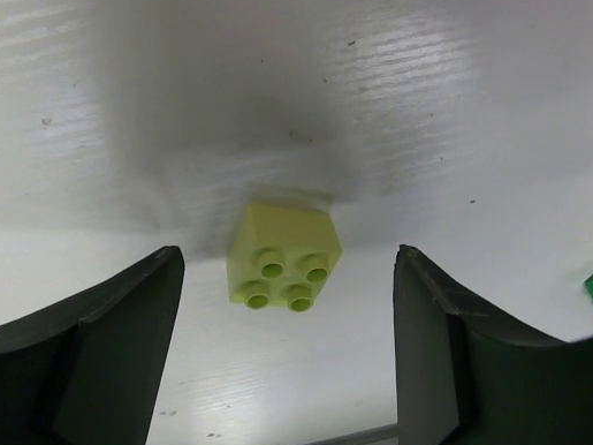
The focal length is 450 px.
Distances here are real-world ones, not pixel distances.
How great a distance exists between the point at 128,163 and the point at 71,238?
0.037 m

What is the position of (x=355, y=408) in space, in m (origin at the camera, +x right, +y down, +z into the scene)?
(0.036, 0.115, 0.283)

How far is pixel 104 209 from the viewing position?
145 millimetres

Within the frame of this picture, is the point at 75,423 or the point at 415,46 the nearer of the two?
the point at 75,423

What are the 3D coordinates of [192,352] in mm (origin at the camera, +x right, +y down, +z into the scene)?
(-48, 59, 209)

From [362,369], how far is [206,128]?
0.562 ft

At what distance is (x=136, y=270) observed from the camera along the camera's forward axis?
0.394ft

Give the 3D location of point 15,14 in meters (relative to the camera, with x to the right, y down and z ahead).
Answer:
(-0.066, -0.049, 0.102)

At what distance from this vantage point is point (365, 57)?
0.414 feet

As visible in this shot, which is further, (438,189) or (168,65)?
(438,189)

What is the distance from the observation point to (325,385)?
0.835 feet

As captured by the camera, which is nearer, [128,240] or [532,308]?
[128,240]

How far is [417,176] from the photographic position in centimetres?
16.1

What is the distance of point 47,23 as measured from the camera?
105mm

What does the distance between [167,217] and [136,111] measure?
40 millimetres

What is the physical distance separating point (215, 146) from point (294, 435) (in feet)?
0.736

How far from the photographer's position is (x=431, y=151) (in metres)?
0.154

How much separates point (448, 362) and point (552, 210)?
13.6cm

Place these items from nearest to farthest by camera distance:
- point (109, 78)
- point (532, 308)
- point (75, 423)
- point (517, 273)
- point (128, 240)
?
point (75, 423) → point (109, 78) → point (128, 240) → point (517, 273) → point (532, 308)

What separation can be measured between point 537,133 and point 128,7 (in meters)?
0.136

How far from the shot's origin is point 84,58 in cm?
11.2

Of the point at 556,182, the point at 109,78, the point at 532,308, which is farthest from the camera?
the point at 532,308

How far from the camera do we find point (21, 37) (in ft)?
0.347
